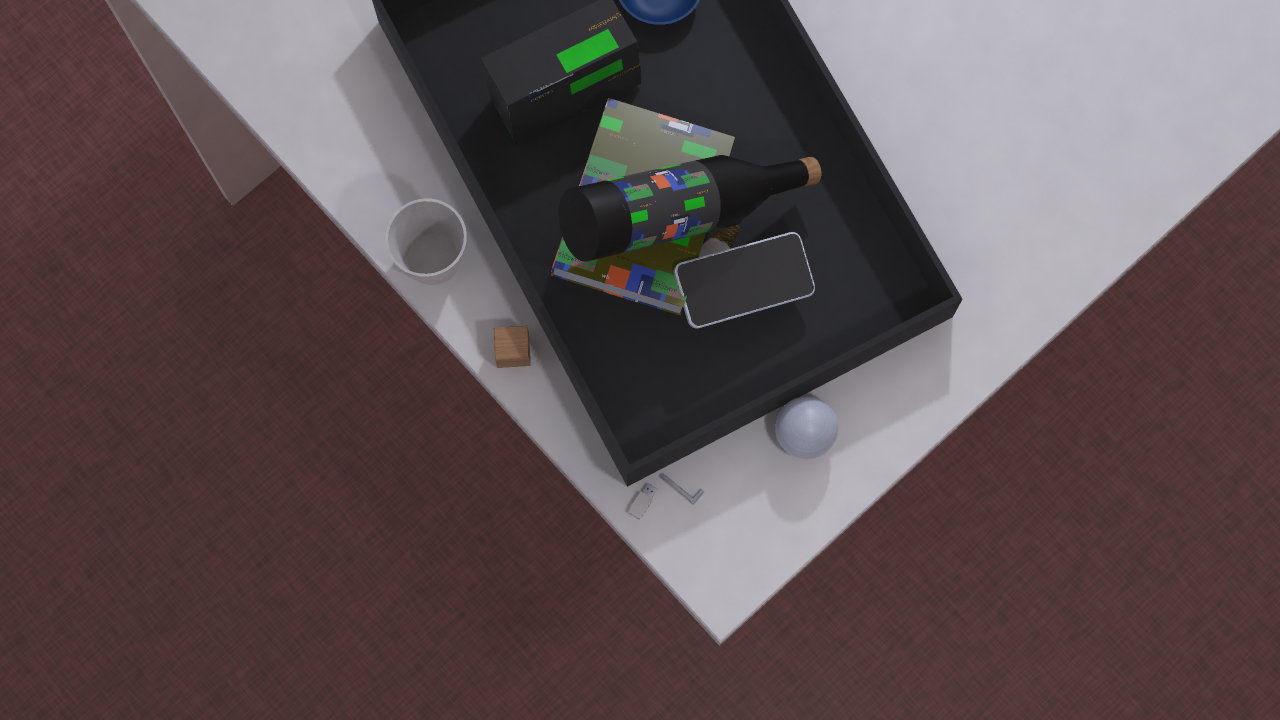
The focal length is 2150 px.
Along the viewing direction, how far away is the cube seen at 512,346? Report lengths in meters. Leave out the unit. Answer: 2.30
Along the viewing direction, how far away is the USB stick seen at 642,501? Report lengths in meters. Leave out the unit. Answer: 2.28
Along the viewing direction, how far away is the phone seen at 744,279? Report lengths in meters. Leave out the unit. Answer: 2.28
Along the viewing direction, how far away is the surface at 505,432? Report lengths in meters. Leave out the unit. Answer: 3.25
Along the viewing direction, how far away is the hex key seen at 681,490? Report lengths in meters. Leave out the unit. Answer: 2.29
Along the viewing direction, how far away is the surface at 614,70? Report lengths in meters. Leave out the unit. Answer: 2.33
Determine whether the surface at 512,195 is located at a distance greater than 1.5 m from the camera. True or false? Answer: True.
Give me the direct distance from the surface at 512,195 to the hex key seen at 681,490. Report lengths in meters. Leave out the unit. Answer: 0.38
